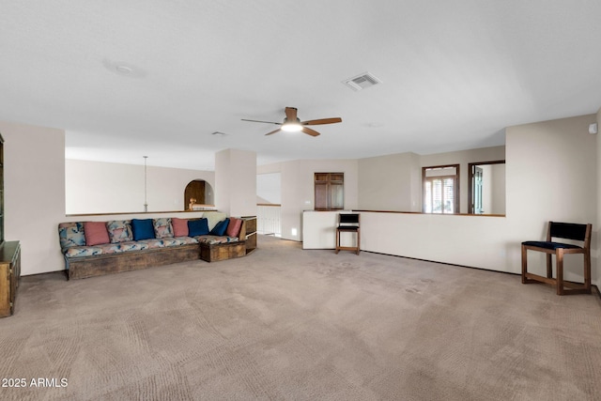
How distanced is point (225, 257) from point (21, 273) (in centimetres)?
306

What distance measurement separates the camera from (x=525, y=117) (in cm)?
382

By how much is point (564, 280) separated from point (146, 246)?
6517 millimetres

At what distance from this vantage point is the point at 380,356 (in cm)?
206

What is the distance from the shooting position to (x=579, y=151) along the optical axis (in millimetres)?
3746

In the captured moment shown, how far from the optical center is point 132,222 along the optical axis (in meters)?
5.10

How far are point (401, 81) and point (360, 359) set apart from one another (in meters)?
2.53

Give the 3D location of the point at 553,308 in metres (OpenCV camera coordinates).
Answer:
(2.80, 1.20, 2.97)

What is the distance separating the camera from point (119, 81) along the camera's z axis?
105 inches

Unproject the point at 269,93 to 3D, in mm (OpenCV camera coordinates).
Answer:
(-331, -1162, 2918)

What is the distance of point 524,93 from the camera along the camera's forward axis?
9.70ft

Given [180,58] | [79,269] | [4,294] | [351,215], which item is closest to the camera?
[180,58]

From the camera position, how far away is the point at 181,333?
2.40 m

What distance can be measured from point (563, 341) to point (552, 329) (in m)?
0.25

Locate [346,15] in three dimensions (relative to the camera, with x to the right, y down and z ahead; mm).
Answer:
(290, -1177, 1710)

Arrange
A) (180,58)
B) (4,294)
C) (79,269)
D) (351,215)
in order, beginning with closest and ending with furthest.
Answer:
(180,58) → (4,294) → (79,269) → (351,215)

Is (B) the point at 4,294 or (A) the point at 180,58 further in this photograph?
(B) the point at 4,294

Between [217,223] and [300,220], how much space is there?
2.53 meters

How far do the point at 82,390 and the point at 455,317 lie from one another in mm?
3127

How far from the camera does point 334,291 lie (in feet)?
11.5

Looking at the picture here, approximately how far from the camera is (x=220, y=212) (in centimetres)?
620

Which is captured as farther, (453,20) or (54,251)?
(54,251)

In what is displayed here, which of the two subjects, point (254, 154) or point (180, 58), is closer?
point (180, 58)
